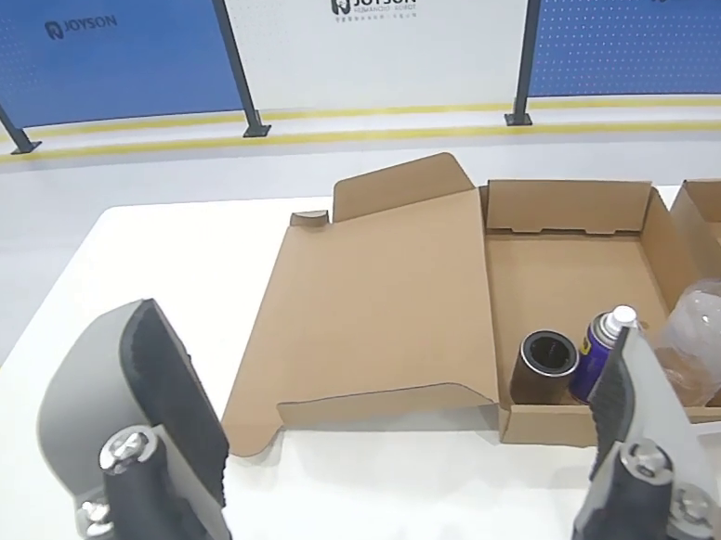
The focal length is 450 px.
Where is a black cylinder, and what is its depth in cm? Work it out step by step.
Location: (547, 356)
Edges: (516, 362), (569, 377)
Apparent span = sqrt((569 - 516)**2 + (377 - 362)**2) = 55 px
Physical span ~ 4.5 cm
Distance from the camera = focal length * physical span / apparent span = 450 * 4.5 / 55 = 36.8 cm
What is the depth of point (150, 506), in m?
0.074
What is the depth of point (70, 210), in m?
2.124
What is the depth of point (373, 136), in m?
2.390
